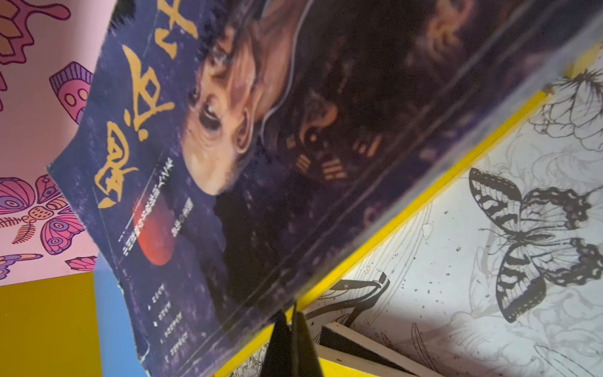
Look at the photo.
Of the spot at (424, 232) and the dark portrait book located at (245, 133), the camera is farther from the spot at (424, 232).
